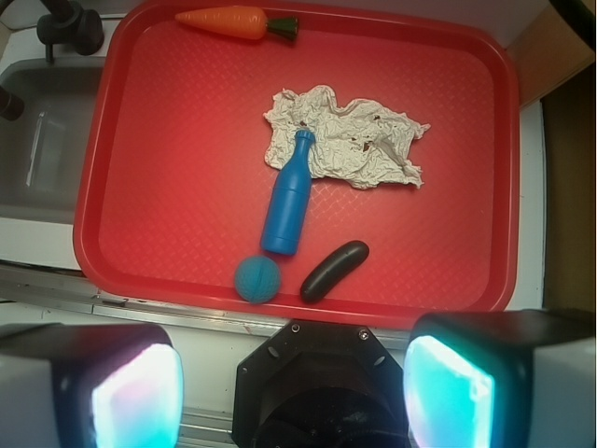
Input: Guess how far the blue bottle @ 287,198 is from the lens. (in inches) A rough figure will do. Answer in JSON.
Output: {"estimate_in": 10}
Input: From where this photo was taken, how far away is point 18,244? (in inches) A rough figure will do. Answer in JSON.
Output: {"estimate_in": 12}
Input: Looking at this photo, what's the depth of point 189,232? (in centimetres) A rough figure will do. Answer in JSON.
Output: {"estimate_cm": 29}
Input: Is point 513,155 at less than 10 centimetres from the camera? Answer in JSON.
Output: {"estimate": false}
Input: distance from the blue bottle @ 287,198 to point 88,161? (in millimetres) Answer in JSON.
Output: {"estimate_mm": 191}
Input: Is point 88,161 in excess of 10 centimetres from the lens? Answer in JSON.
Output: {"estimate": true}
